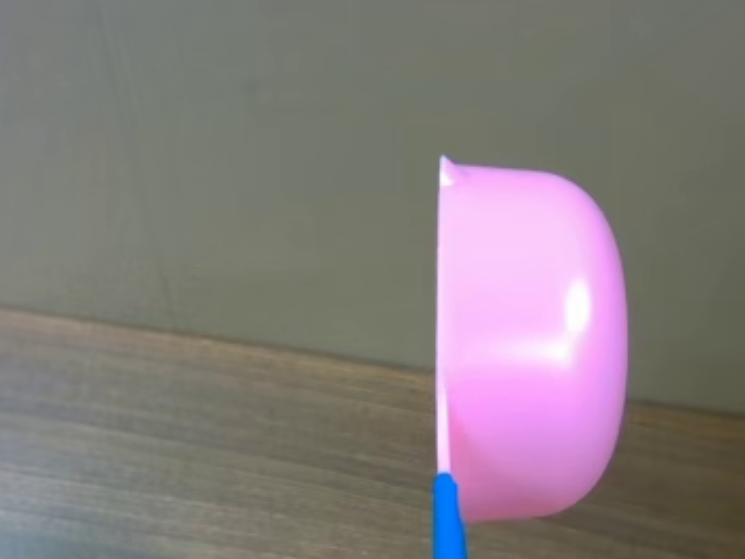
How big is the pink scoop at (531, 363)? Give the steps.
Physical size ≈ 6.1 cm
Edges: (531, 171), (531, 515)
Size in pixels = 515 - 171 = 344 px
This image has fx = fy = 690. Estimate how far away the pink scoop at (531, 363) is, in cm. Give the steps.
Distance from the camera = focal length × physical size / size in pixels = 690 × 6.1 / 344 = 12.2 cm
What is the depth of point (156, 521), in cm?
41.8
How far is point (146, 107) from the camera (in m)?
0.401
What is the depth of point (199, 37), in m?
0.368
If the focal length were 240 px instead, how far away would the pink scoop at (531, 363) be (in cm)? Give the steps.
Distance from the camera = focal length × physical size / size in pixels = 240 × 6.1 / 344 = 4.3 cm
